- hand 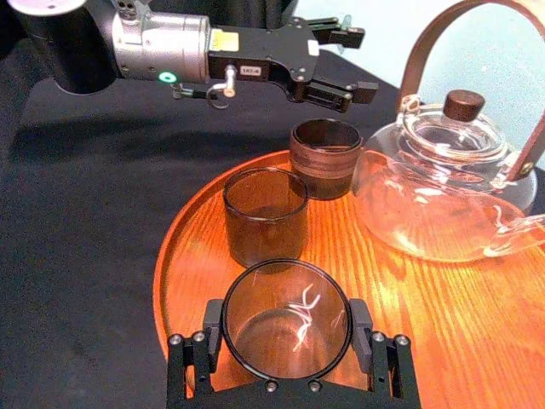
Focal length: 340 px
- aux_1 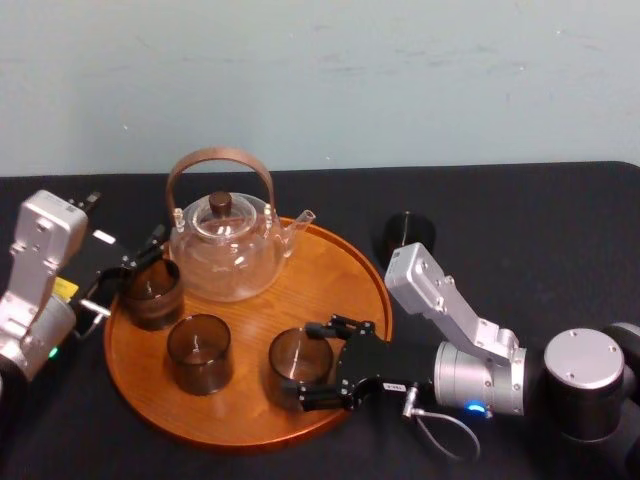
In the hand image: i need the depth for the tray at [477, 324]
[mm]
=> I'd say 240 mm.
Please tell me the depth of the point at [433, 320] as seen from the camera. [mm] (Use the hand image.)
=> About 243 mm.
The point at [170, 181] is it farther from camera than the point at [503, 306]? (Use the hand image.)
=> Yes
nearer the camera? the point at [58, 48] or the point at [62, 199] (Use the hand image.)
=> Should be the point at [58, 48].
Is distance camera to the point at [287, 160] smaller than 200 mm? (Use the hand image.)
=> No
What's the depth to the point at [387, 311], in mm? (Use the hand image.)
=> Depth: 249 mm.
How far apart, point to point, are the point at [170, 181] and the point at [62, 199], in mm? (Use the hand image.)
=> Approximately 114 mm.
